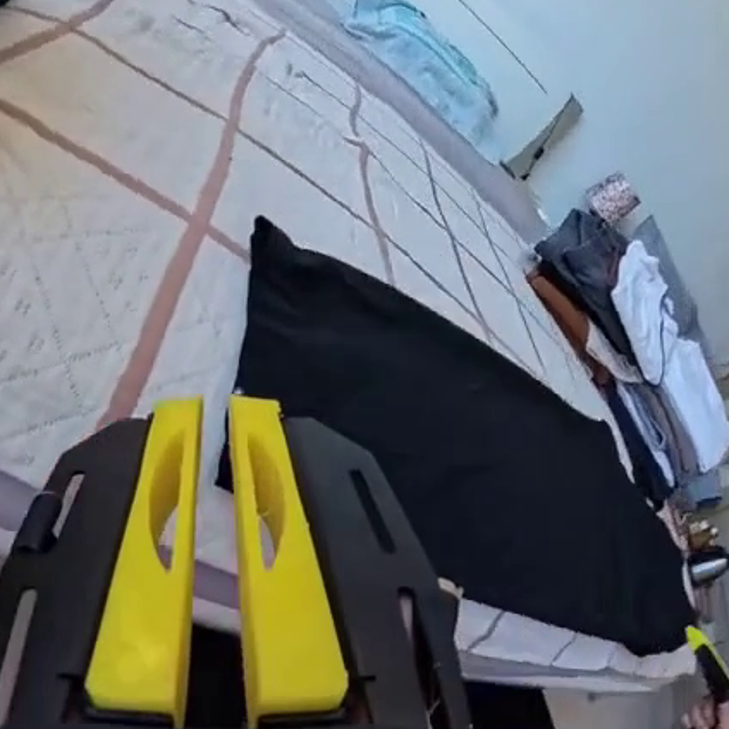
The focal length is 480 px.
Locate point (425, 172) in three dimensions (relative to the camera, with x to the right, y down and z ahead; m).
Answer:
(0.141, -0.385, 0.974)

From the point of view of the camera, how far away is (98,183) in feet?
0.882

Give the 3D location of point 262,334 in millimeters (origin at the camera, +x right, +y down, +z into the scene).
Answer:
(-66, -20, 312)

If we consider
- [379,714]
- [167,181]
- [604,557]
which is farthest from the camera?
[604,557]

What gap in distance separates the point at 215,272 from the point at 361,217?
296 millimetres

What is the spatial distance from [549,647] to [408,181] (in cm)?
72.3

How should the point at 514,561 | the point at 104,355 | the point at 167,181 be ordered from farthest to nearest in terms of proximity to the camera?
the point at 514,561
the point at 167,181
the point at 104,355

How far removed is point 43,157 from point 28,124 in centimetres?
3.4

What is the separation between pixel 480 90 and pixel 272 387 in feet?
7.733

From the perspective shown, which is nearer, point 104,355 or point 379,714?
point 379,714

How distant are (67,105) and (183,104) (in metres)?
0.156

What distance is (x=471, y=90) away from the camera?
2.053 m

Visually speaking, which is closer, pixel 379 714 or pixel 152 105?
pixel 379 714

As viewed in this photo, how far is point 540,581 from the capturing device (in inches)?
19.15

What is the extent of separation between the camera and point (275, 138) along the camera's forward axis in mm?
529

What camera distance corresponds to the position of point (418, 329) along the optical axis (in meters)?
0.467

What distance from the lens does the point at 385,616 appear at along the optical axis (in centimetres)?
7.2

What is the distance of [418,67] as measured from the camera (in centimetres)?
186.0

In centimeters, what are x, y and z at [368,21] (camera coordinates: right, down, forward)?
(12.4, -141.4, 178.8)

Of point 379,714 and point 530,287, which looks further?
point 530,287

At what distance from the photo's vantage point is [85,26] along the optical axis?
15.13 inches

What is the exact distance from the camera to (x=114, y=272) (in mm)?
249

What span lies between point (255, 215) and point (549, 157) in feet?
9.170
